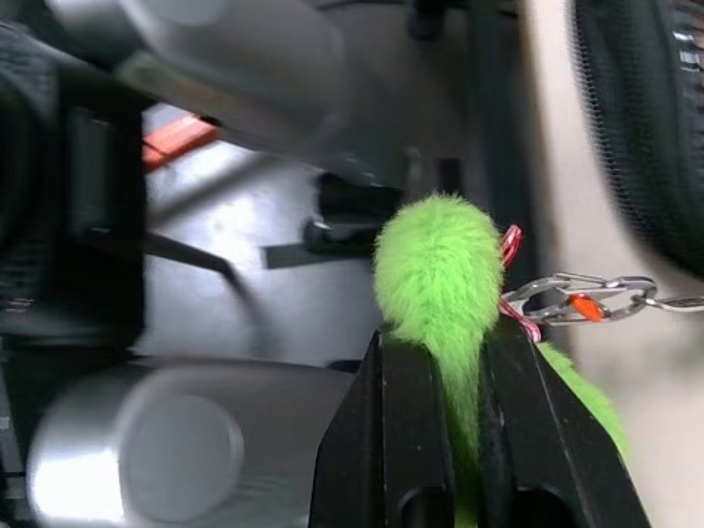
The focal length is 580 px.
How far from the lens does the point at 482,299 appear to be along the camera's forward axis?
86 millimetres

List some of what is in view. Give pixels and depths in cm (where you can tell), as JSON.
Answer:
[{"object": "metal clip", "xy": [593, 299]}, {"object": "fluffy green zipper tag", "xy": [431, 268], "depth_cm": 8.8}]

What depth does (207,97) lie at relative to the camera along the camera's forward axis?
34.0cm

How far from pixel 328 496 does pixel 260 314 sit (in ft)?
3.23

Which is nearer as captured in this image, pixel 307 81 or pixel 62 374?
pixel 62 374

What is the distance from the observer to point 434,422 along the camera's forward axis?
0.224 ft

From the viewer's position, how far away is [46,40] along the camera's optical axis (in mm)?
280

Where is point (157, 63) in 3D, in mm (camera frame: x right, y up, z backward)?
(-97, 100, -296)

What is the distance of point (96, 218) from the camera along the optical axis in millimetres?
265

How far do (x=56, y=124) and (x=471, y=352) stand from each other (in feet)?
0.80

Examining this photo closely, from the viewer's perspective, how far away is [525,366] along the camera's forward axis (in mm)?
75

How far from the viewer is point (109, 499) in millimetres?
245

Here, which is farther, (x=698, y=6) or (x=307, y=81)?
(x=307, y=81)

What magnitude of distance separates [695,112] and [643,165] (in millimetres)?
19

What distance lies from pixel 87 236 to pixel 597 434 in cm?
24.7

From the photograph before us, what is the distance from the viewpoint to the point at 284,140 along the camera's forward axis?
0.43 metres

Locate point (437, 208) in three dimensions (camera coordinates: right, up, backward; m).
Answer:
(0.015, 0.010, -0.100)

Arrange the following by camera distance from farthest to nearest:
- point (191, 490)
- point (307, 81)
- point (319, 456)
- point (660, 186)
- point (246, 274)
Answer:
point (246, 274), point (307, 81), point (191, 490), point (660, 186), point (319, 456)
